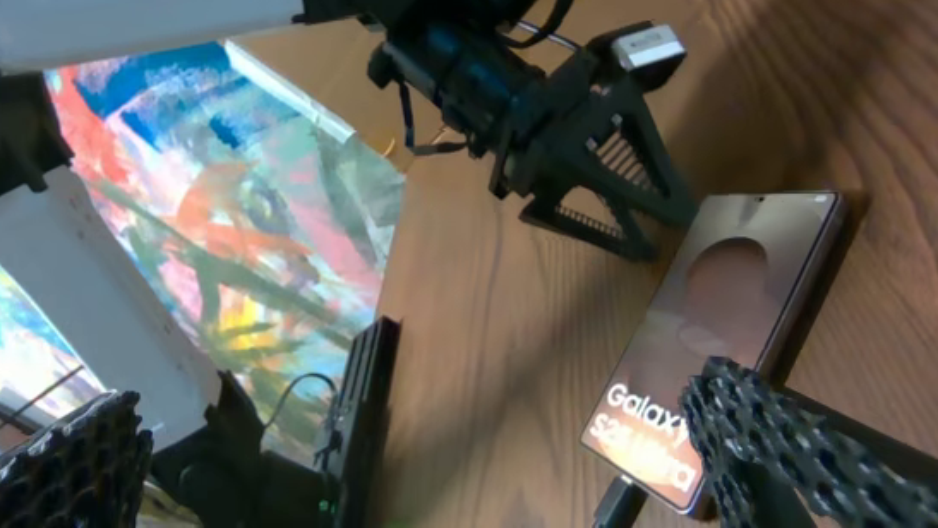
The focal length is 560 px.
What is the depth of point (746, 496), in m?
0.080
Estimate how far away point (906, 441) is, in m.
0.194
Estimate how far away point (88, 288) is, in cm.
33.4
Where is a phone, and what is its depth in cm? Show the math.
Position in the image: (736, 285)
Opposite edges: (636, 482), (780, 194)
Span in pixels = sqrt((780 - 636)**2 + (482 - 194)**2) = 322 px
Actual span ~ 16.1 cm
Depth = focal length * actual span / span in pixels = 560 * 16.1 / 322 = 28.0 cm
